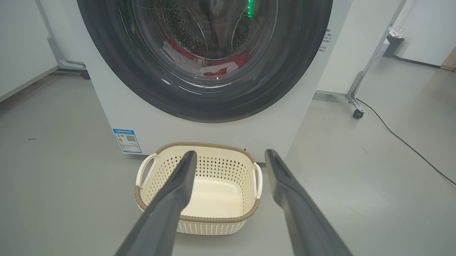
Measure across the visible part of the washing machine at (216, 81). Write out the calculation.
Physical span ≈ 56.3 cm
Edge pixels: (92, 81), (318, 81)
Span in the image = 318 - 92 = 226 px
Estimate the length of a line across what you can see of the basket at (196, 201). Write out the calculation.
Physical span ≈ 23.9 cm
Edge pixels: (193, 234), (203, 143)
Span in the image = sqrt((203 - 193)^2 + (234 - 143)^2) = 92 px
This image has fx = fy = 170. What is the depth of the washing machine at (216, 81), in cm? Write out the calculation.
Depth = focal length * physical span / span in the image = 170 * 56.3 / 226 = 42.3 cm
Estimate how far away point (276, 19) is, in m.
0.351
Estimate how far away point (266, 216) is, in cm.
53.8
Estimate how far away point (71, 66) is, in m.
0.886
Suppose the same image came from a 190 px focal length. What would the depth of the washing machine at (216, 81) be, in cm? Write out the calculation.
Depth = focal length * physical span / span in the image = 190 * 56.3 / 226 = 47.3 cm
